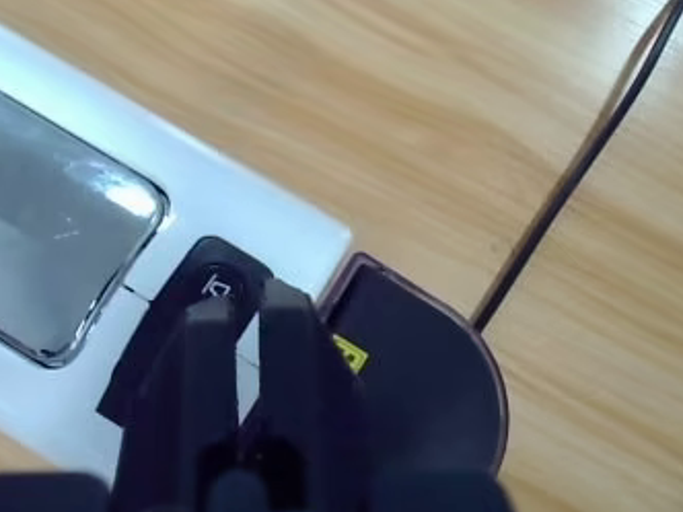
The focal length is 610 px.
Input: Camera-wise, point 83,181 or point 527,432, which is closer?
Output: It's point 83,181.
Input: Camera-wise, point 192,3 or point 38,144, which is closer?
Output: It's point 38,144.
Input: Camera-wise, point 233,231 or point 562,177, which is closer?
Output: It's point 233,231.
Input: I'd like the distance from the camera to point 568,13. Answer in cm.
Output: Maybe 42cm.
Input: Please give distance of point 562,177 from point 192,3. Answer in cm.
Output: Just about 25cm.
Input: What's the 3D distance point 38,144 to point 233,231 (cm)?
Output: 5cm
